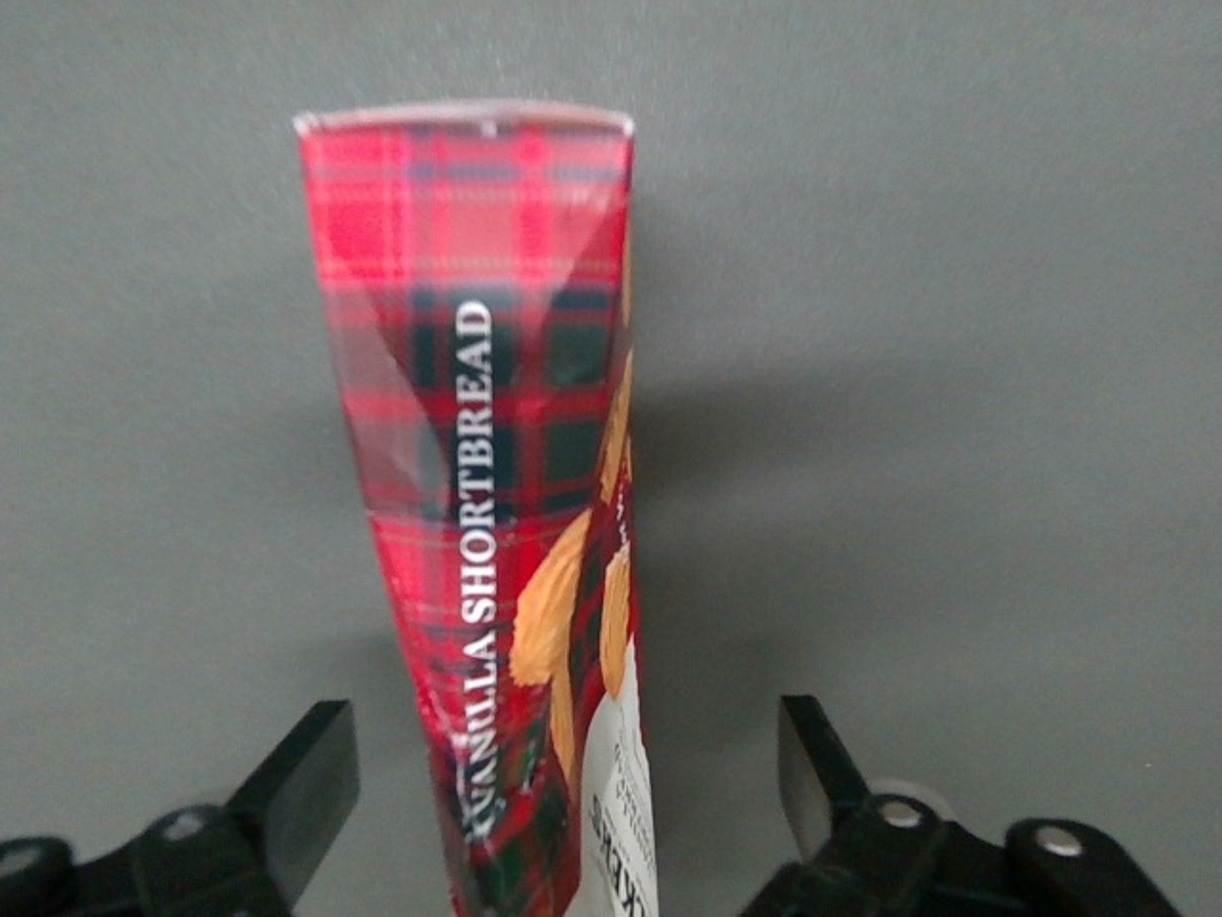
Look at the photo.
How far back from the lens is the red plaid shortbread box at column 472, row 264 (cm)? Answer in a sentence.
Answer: As far as I can tell, the red plaid shortbread box at column 472, row 264 is 9.2 centimetres from the camera.
